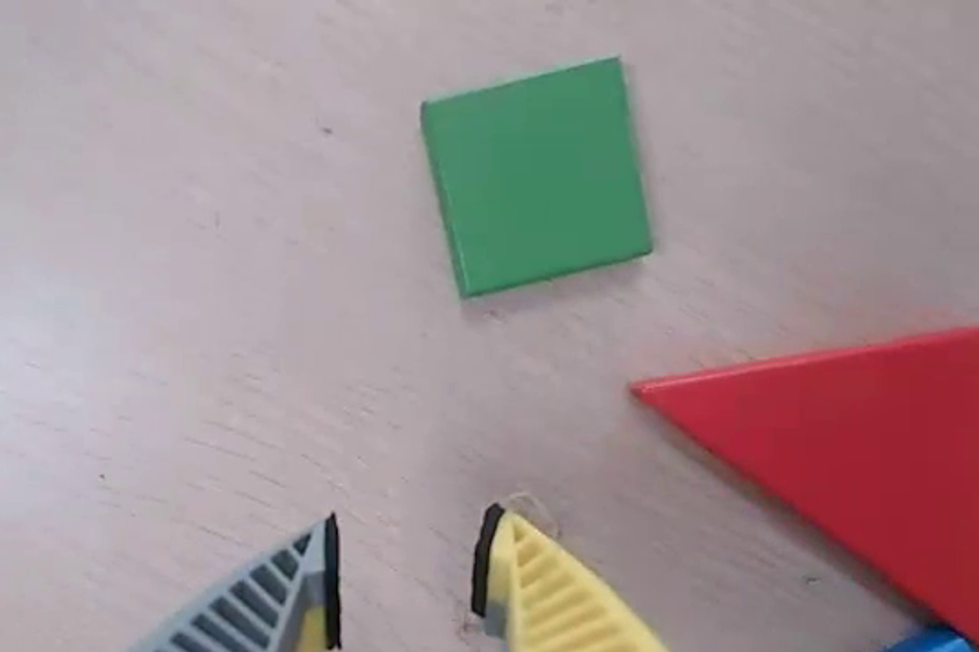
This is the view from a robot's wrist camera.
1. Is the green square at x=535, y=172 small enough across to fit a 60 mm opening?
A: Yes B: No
A
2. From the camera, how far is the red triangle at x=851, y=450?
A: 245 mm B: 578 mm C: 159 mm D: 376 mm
C
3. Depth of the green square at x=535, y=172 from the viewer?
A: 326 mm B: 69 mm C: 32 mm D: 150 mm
D
